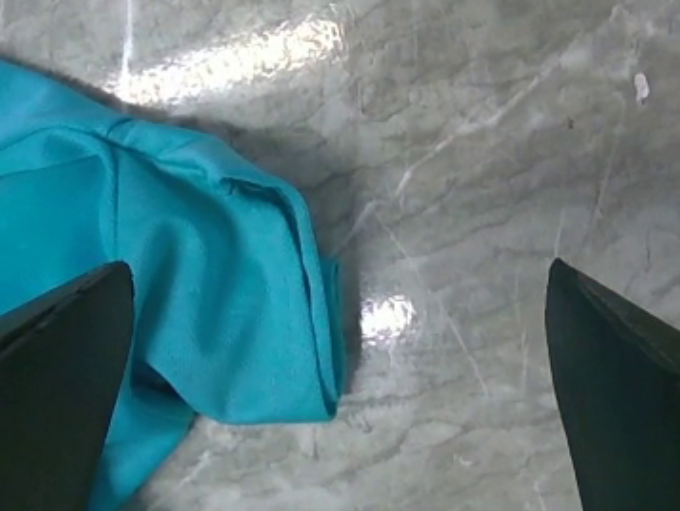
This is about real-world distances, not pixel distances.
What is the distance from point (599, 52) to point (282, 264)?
0.11 meters

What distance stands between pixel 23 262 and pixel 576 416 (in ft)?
0.61

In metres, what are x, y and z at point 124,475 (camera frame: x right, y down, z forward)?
(-0.073, 0.074, 0.262)

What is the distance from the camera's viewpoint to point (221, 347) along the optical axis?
225 millimetres

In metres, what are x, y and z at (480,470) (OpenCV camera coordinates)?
(0.045, 0.067, 0.241)

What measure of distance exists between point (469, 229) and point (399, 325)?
0.124 feet

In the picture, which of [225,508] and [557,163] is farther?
[225,508]

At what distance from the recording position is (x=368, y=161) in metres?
0.22

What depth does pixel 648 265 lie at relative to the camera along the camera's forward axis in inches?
8.37

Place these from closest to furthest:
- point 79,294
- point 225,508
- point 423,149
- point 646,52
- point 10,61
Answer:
1. point 79,294
2. point 646,52
3. point 423,149
4. point 10,61
5. point 225,508

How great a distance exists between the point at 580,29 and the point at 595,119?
25mm

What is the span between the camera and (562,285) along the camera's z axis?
13.6cm

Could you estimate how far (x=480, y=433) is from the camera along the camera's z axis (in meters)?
0.24

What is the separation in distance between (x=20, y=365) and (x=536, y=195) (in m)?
0.15

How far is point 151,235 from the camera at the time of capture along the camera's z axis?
0.22 meters

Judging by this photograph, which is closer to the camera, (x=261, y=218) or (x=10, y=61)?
(x=261, y=218)

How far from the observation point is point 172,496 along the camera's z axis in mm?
272

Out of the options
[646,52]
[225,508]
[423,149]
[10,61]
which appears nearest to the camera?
[646,52]

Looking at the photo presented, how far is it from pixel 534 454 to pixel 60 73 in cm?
19.3

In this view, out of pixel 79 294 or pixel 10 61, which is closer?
pixel 79 294

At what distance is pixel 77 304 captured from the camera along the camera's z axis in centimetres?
12.4

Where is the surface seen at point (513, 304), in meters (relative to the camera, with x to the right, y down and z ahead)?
(0.052, 0.014, 0.225)

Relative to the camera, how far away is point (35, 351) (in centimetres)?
10.9
